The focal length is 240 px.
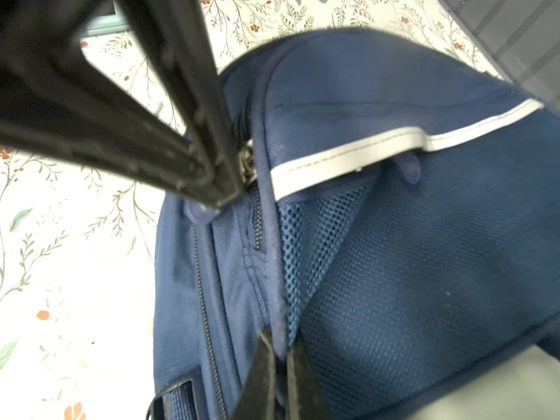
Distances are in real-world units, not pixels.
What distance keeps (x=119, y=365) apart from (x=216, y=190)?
19.3cm

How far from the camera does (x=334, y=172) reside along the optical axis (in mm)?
88

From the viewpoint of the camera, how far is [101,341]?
0.196 metres

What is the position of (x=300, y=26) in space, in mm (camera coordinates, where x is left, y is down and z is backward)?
(-32, -261, -351)

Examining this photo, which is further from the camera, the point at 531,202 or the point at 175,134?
the point at 531,202

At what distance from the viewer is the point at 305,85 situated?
4.02 inches

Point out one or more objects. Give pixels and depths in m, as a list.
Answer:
- metal slider [247,160]: 0.089 m

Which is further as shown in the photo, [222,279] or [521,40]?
[521,40]

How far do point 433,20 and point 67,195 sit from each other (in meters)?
0.567

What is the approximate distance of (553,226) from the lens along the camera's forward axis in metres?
0.114

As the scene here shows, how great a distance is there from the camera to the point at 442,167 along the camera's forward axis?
123 millimetres

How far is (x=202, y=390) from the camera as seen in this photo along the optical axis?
12.8 cm

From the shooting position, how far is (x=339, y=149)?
0.297ft

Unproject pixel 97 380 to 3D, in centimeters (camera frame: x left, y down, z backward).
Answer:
(14.1, 12.4, -18.7)

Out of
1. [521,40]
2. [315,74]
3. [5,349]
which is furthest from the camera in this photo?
[521,40]

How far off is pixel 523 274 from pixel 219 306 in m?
0.137

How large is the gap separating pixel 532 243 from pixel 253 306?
132mm

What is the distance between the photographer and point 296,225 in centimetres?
8.6
